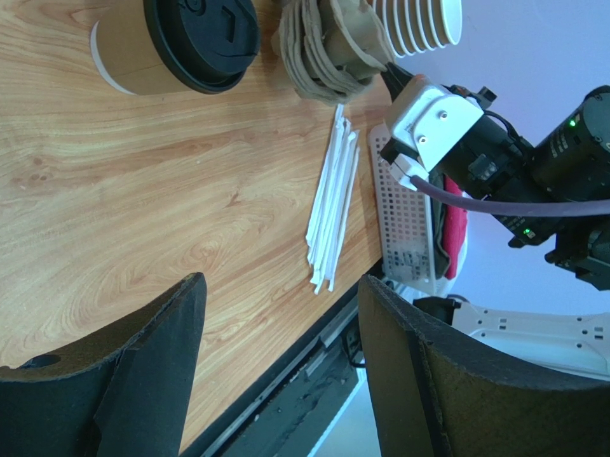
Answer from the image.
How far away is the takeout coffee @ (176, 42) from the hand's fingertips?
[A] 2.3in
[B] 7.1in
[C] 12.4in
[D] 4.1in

B

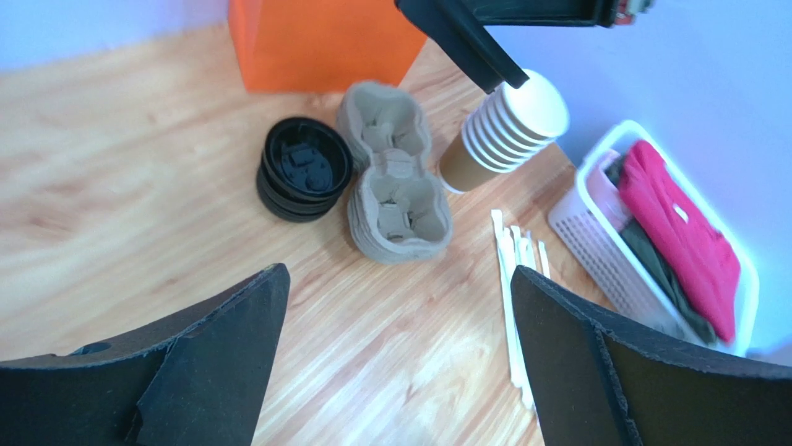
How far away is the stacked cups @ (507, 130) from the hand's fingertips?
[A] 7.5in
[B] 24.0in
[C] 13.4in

C

